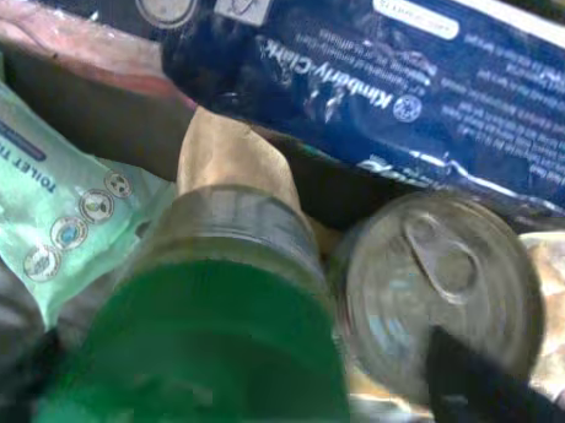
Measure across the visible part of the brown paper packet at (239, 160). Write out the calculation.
Actual size ≈ 4.4 cm
Endpoints: (180, 149), (290, 170)
Size in pixels = √((290 - 180)² + (170 - 149)²) = 112 px
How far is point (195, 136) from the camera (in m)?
0.148
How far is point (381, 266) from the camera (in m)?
0.132
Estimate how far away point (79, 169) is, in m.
0.162
